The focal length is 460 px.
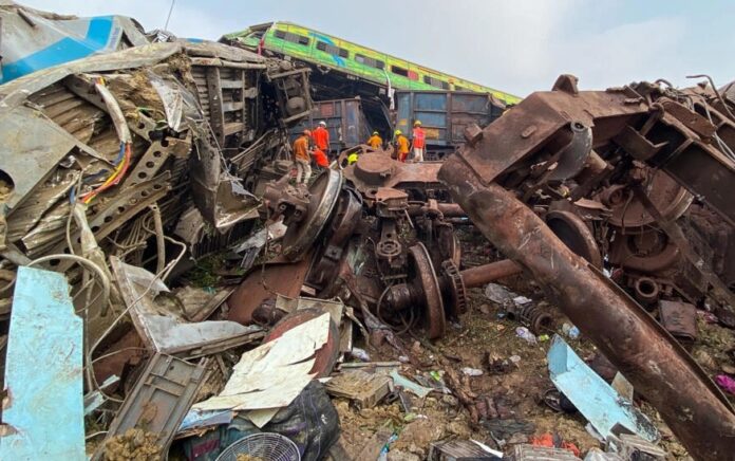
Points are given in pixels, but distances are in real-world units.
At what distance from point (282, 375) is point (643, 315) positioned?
6.61 feet

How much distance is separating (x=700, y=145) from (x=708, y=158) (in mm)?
67

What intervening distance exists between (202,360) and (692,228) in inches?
142

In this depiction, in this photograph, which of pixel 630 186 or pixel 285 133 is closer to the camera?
pixel 630 186

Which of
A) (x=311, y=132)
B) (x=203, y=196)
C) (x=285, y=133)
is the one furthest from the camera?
(x=311, y=132)

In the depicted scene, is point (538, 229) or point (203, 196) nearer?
point (538, 229)

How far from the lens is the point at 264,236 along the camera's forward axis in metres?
6.16

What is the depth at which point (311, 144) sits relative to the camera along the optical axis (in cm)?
1071

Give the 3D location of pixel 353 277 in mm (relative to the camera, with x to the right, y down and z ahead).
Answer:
(-139, 458, 4441)

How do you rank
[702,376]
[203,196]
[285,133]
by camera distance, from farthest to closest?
[285,133]
[203,196]
[702,376]

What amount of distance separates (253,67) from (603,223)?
196 inches

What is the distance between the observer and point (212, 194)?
13.9 feet

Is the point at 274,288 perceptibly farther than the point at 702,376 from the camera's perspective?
Yes

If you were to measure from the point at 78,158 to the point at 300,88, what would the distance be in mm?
4932

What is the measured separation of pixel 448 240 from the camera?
15.6ft

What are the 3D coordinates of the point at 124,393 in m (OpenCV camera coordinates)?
(-1.57, 1.05, 2.94)

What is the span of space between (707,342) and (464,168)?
152 inches

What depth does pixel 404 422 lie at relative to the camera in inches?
115

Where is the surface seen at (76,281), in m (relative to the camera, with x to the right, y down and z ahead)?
(-1.98, 0.35, 3.11)

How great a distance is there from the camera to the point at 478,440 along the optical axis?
2.80 meters

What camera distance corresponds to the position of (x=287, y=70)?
7.38m

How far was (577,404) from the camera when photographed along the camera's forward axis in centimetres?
296

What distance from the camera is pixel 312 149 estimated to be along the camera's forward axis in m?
10.7
